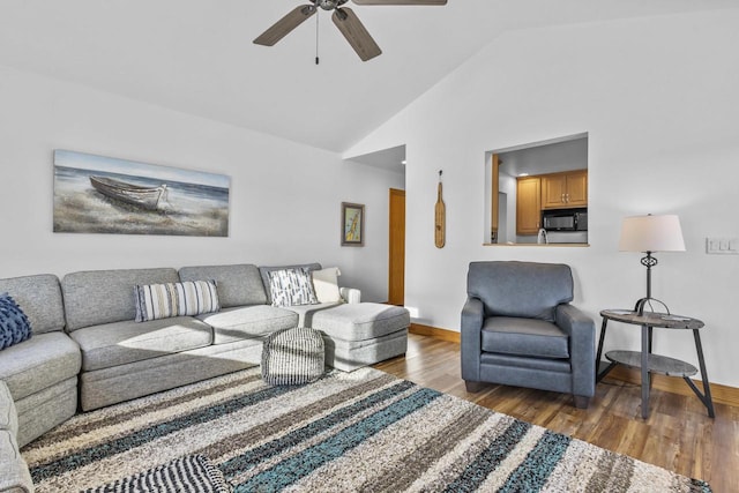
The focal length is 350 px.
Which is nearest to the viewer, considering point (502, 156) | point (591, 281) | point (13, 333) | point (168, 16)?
point (13, 333)

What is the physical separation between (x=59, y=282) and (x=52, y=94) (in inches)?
58.9

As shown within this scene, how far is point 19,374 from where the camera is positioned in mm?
1786

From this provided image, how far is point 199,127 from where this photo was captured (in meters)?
3.62

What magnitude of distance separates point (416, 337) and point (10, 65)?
4314 millimetres

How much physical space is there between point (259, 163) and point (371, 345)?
248 centimetres

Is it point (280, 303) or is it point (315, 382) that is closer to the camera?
point (315, 382)

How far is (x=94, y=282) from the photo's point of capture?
2814 mm

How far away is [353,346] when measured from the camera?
9.70ft

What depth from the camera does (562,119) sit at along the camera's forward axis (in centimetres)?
323

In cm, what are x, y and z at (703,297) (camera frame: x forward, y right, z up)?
(259, 245, -37)

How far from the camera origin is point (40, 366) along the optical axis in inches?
74.9

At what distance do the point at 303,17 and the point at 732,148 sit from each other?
304cm

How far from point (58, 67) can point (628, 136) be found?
14.9 feet

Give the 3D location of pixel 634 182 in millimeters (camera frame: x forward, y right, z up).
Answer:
(2867, 2150, 515)

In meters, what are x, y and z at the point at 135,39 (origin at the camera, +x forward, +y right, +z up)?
(2.61, -1.73, 1.52)

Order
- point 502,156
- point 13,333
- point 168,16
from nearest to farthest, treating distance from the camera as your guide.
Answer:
point 13,333, point 168,16, point 502,156

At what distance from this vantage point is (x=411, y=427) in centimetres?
208

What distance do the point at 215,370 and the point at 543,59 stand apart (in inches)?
157

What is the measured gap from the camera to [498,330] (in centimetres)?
252

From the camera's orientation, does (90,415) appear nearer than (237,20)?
Yes

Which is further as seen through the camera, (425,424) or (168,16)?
(168,16)

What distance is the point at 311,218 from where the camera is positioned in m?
4.66
